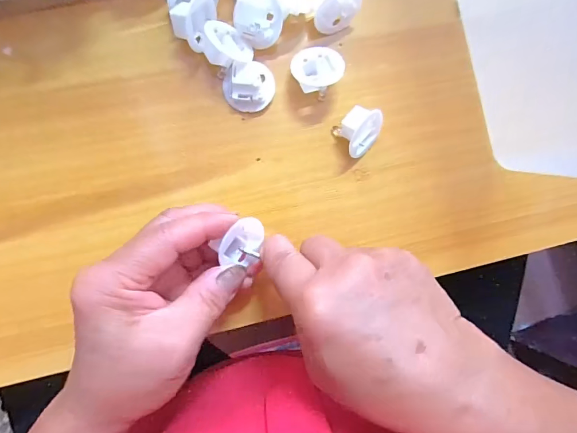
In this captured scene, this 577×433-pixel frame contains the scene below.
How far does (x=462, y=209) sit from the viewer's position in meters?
0.289

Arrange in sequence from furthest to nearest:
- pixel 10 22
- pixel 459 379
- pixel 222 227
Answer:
pixel 10 22 → pixel 222 227 → pixel 459 379

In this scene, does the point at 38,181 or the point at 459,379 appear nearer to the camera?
the point at 459,379

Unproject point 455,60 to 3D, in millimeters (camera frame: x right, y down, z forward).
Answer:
(116, -108, 277)

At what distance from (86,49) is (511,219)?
1.011 ft

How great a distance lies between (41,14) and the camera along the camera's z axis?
9.68 inches

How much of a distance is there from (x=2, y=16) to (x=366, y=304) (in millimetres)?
270

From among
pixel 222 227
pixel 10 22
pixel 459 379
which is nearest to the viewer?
pixel 459 379

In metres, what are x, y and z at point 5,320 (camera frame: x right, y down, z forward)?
(-0.172, 0.063, 0.242)

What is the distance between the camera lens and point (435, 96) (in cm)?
27.6

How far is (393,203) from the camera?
27.6 cm

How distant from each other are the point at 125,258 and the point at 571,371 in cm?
82.2

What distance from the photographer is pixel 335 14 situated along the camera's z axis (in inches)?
10.27

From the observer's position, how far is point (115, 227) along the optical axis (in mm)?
255

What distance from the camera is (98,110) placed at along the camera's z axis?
0.249 metres

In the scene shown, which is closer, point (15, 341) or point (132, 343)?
point (132, 343)

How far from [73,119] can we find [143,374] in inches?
6.33

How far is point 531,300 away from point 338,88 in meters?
0.826

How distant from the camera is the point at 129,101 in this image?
252mm

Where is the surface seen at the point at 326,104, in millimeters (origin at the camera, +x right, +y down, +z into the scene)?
(25, -76, 271)

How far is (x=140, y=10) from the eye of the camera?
0.251m

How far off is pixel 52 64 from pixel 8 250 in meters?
0.117

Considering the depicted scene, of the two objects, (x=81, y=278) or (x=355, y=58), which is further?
(x=355, y=58)
